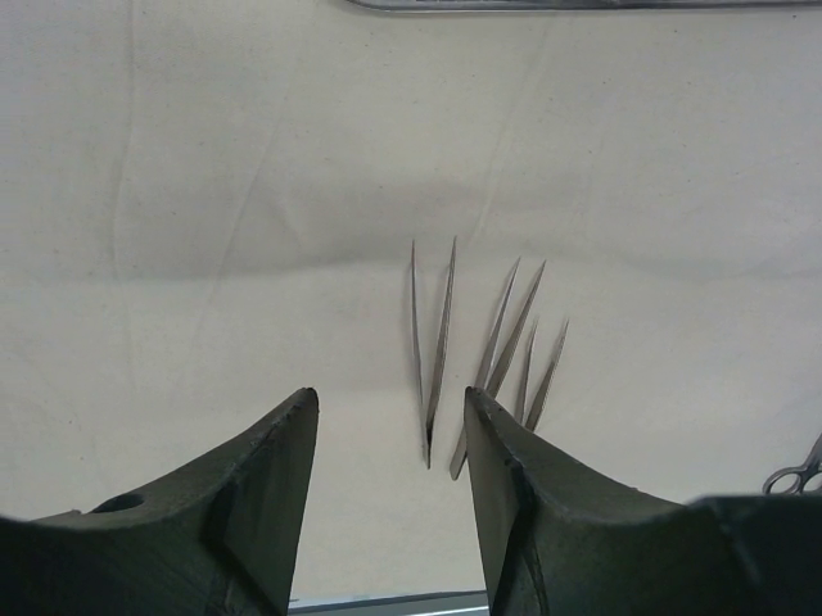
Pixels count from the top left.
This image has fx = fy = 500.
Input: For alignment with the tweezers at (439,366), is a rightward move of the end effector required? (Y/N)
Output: Y
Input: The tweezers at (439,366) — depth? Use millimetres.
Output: 245 mm
